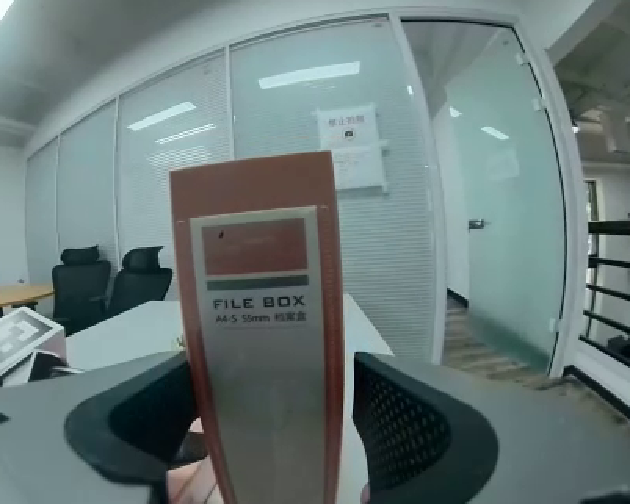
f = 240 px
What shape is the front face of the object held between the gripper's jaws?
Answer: It is a tall, narrow rectangle.
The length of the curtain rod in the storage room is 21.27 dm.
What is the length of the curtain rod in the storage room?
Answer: 21.27 dm
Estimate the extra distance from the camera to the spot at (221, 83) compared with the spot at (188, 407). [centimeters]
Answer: Around 119.6 centimetres, I think.
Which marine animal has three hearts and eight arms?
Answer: The octopus has three hearts and eight arms.
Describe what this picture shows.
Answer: A gripper holds a reddish-brown file box upright in an office with glass partition walls, black chairs and an open glass door.
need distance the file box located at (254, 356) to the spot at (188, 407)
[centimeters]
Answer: My estimate is 3.3 centimetres.
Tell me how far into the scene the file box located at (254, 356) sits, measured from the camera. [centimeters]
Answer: About 8.2 centimetres from the camera.
